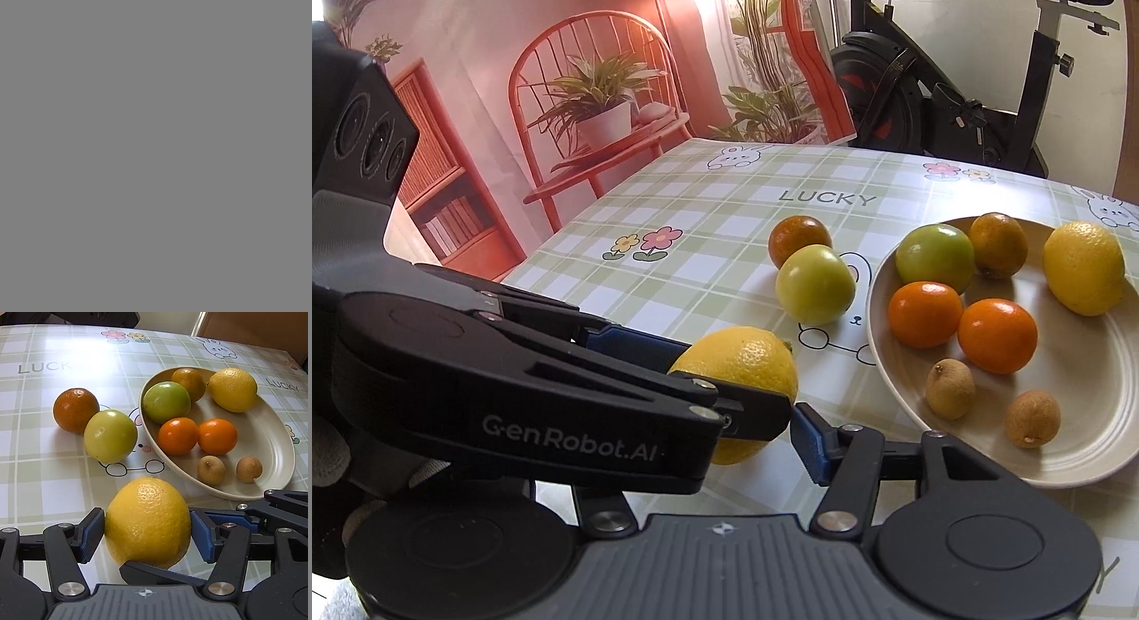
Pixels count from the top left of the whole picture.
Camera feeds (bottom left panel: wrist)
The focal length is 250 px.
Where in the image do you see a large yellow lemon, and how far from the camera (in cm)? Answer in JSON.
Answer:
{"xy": [148, 523], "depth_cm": 12.4}

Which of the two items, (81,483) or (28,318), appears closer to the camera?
(81,483)

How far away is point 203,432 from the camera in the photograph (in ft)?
0.789

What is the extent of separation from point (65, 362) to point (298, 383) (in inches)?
17.80

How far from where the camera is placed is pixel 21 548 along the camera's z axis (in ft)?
0.287

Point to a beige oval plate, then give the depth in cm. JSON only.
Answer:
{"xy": [274, 435], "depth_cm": 29.8}

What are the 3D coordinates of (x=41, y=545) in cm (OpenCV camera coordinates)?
(-4.5, 3.2, 9.1)

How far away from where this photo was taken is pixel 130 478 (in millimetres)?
225

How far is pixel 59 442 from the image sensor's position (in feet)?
0.741

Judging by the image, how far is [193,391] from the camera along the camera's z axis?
0.274 meters

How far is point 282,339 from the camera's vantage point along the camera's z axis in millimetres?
564

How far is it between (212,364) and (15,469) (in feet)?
1.101

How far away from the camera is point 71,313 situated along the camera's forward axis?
91.6 centimetres

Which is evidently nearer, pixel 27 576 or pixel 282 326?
pixel 27 576

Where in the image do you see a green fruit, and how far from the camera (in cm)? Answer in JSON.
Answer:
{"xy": [110, 437], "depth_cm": 19.9}

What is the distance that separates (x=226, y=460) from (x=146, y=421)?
0.093 meters

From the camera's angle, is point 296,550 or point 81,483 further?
point 81,483

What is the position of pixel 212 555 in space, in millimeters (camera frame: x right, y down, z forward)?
(25, 38, 101)

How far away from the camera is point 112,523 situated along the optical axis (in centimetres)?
13.3

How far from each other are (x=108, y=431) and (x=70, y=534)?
112mm
